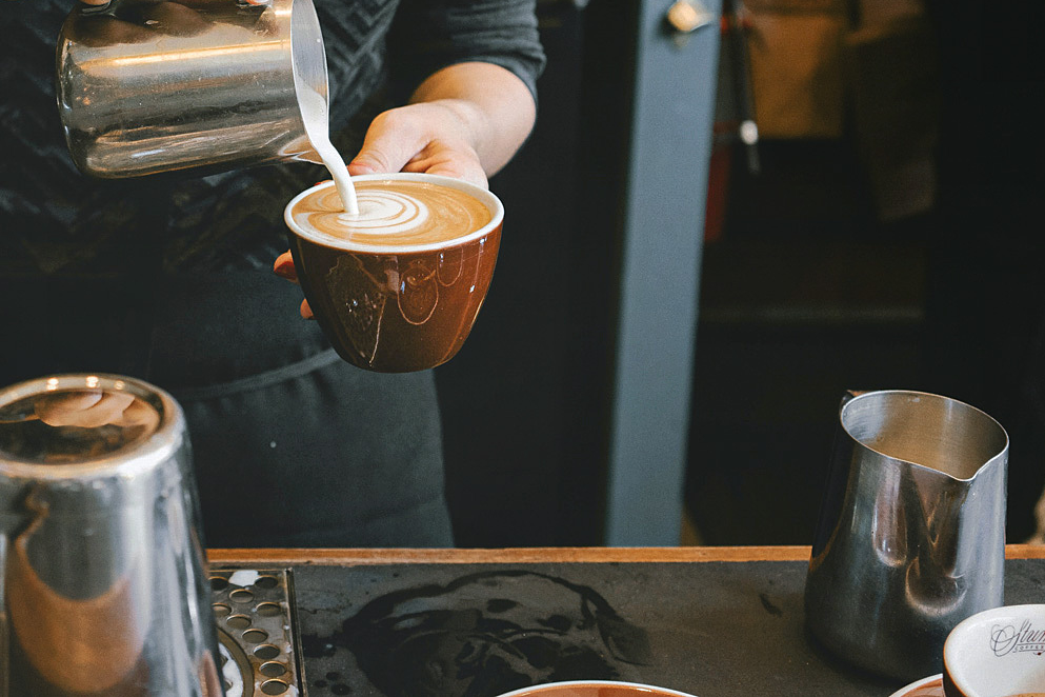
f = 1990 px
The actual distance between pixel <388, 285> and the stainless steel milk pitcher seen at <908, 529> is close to 270mm.
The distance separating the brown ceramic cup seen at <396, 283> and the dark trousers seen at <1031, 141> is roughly 1394mm.
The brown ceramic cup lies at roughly 963mm from the camera.
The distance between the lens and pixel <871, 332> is 2656mm.
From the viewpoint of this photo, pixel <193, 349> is 1254mm away.
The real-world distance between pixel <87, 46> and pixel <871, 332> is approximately 1844mm.
